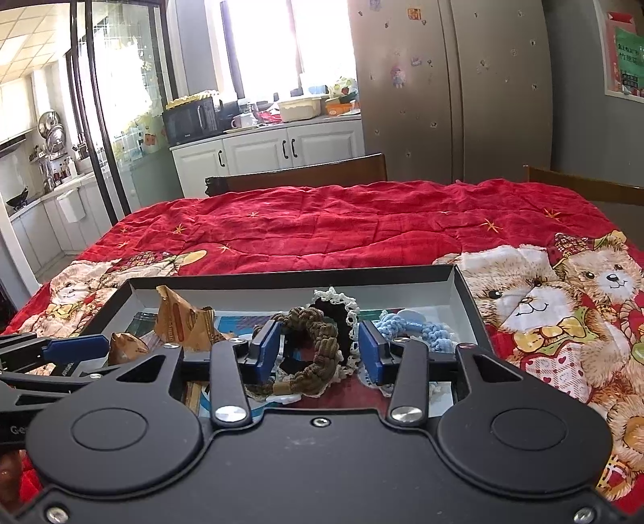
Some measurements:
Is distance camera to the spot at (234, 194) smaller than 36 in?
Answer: Yes.
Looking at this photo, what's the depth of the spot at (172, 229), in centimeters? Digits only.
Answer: 47.1
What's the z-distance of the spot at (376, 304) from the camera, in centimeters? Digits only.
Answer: 23.6
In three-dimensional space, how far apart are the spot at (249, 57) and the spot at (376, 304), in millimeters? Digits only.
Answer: 2293
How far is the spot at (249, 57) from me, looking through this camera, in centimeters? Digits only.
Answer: 186.5
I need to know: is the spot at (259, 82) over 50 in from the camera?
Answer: Yes.
